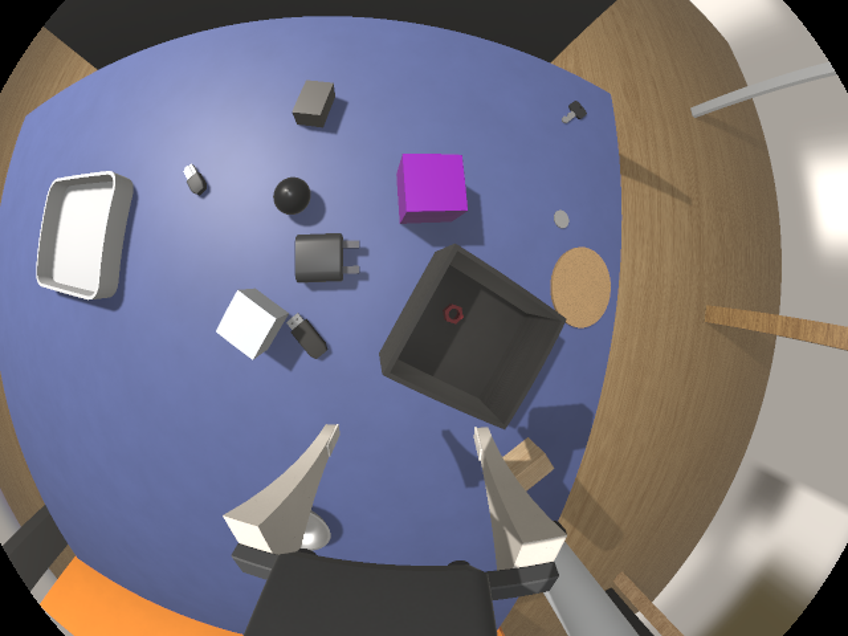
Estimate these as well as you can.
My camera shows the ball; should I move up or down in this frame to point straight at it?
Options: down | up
up
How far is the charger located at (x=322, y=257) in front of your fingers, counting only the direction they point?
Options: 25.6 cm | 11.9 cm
11.9 cm
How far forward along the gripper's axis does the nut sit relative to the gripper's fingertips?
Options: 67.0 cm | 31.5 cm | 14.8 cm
14.8 cm
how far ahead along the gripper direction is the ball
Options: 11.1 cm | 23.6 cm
11.1 cm
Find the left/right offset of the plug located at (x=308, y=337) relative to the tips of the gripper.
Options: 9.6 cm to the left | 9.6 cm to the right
9.6 cm to the left
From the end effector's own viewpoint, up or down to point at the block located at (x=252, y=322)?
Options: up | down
up
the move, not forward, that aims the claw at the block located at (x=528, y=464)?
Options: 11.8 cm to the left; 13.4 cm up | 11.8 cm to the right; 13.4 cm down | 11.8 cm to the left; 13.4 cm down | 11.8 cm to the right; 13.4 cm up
11.8 cm to the right; 13.4 cm down
